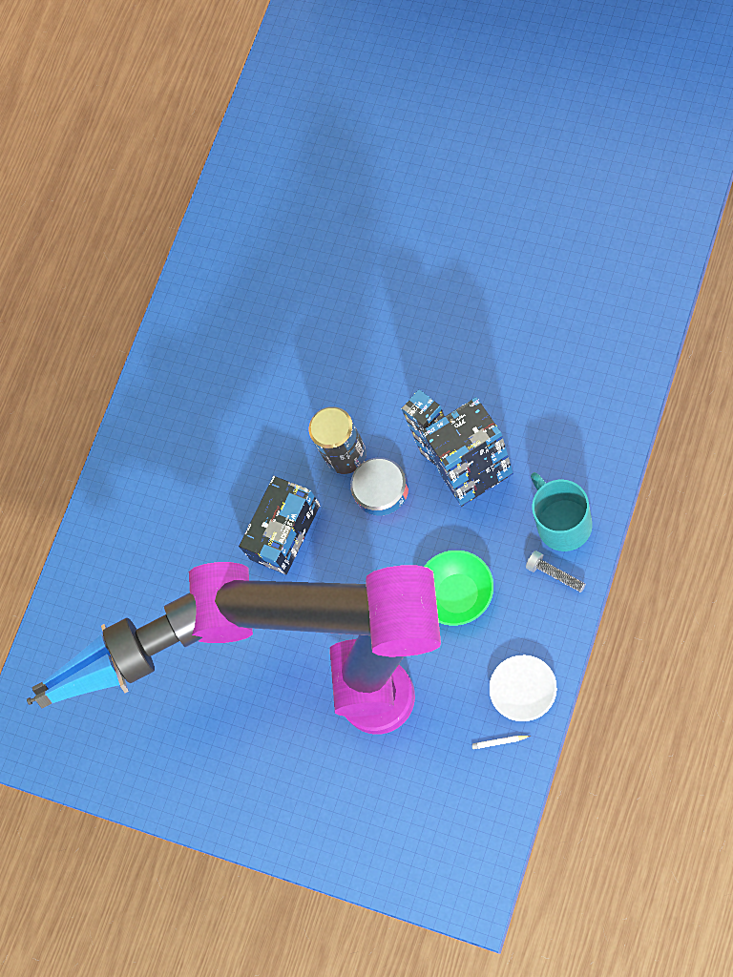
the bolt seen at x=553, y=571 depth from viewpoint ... 236 centimeters
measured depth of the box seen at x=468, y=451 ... 227 centimeters
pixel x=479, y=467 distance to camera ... 234 centimeters
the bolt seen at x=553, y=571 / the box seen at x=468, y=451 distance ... 23 centimeters
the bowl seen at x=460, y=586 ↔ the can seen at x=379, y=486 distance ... 20 centimeters
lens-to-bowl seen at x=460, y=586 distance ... 239 centimeters
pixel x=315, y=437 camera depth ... 238 centimeters
